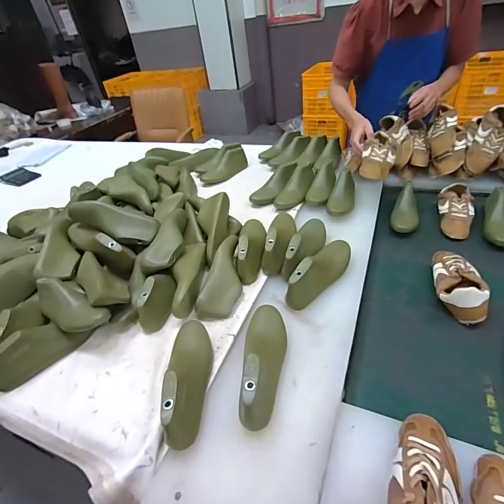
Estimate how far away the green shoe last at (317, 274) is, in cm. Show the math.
Edge pixels: (285, 301), (349, 245)
Physical span parallel to the image plane ≈ 19.8 cm
Span in pixels = √((349 − 285)² + (301 − 245)²) = 85 px
Focal length ≈ 310 px
Depth = focal length × physical span / span in pixels = 310 × 19.8 / 85 = 72.2 cm
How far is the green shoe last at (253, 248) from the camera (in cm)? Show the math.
Edge pixels: (255, 219), (243, 284)
Physical span parallel to the image plane ≈ 17.8 cm
Span in pixels = √((255 − 243)² + (284 − 219)²) = 66 px
Depth = focal length × physical span / span in pixels = 310 × 17.8 / 66 = 83.6 cm
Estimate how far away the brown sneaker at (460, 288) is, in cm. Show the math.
Edge pixels: (433, 255), (486, 318)
Physical span parallel to the image plane ≈ 19.2 cm
Span in pixels = √((486 − 433)² + (318 − 255)²) = 82 px
Depth = focal length × physical span / span in pixels = 310 × 19.2 / 82 = 72.6 cm
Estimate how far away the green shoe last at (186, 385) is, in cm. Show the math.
Edge pixels: (199, 321), (171, 448)
Physical span parallel to the image plane ≈ 23.8 cm
Span in pixels = √((199 − 171)² + (448 − 321)²) = 130 px
Depth = focal length × physical span / span in pixels = 310 × 23.8 / 130 = 56.8 cm
